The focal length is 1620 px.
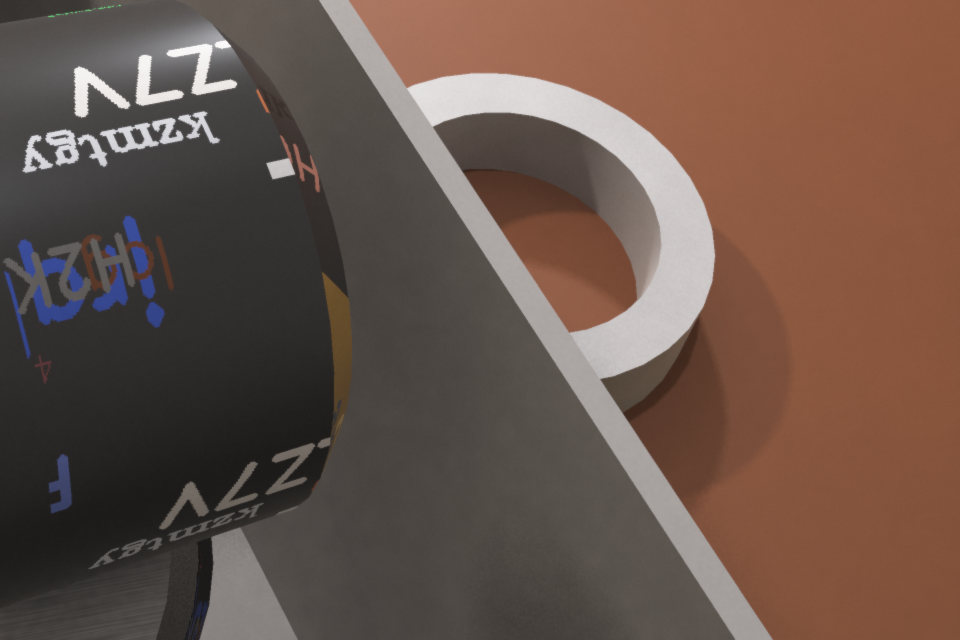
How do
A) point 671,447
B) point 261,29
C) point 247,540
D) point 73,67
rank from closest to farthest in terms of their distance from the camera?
1. point 73,67
2. point 261,29
3. point 247,540
4. point 671,447

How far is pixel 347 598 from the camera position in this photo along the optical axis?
1.082 ft

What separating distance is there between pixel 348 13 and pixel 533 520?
0.274ft

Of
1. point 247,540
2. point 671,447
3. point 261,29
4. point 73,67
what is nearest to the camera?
point 73,67

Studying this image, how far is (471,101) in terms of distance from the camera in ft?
1.484

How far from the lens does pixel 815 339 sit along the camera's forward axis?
45.8 centimetres

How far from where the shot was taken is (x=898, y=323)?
1.534 feet

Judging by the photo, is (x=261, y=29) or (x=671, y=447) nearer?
(x=261, y=29)

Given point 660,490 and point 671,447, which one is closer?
point 660,490

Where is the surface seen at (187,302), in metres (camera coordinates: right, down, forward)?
(-0.036, -0.002, 0.200)

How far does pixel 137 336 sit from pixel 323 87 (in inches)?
3.08

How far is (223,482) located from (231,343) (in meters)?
0.021

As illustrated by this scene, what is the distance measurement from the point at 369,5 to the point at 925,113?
18.2 cm

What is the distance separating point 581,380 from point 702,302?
0.211 m

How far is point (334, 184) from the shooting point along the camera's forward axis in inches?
10.64

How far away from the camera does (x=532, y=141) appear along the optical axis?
46.2 centimetres

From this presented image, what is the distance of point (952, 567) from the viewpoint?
421 mm

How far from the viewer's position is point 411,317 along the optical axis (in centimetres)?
25.9

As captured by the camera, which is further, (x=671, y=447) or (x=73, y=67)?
(x=671, y=447)

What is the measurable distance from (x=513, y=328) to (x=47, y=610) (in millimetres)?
94

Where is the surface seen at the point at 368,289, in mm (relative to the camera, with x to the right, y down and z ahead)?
(-19, -5, 271)

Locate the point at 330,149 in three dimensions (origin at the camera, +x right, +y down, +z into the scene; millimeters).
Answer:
(-25, -28, 267)

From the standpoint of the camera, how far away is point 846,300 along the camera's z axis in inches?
18.45
